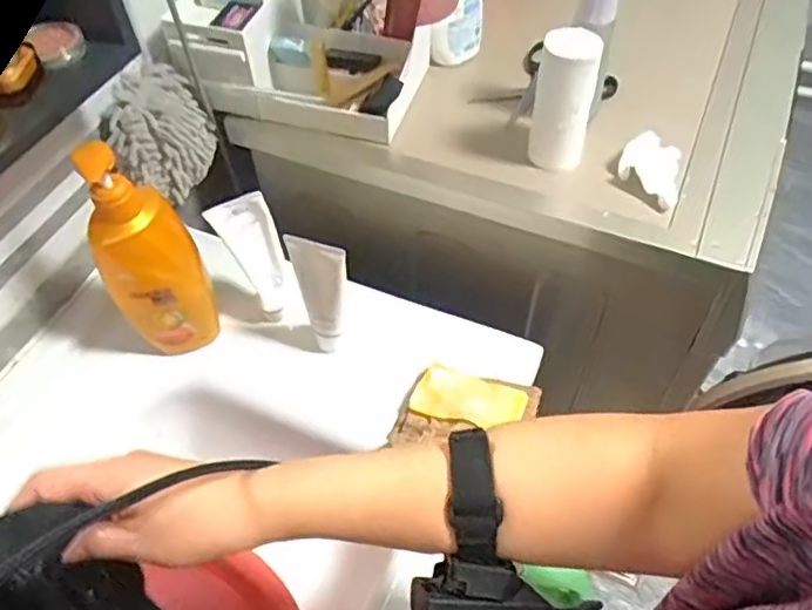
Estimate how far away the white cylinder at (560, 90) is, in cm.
65.0
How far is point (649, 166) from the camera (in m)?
0.656
